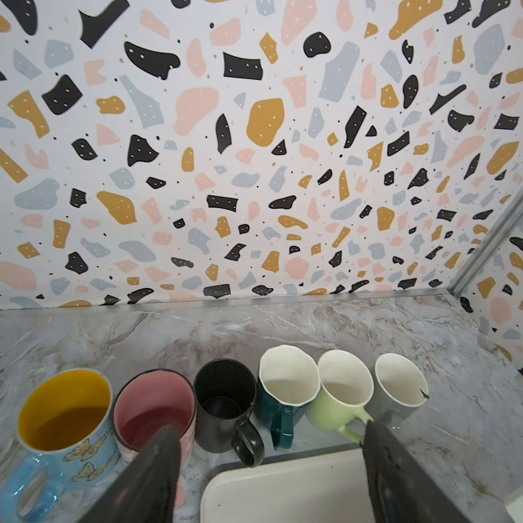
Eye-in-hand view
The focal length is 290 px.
- After rotating the frame by 180°, which direction from the green mug @ (347, 385), left or right, would you look to find the pink mug @ (155, 402)?
- Right
- Someone named the side of the green mug @ (347, 385) that the pink mug @ (155, 402) is on and got it right. Which side did they name, left or right?
- Left
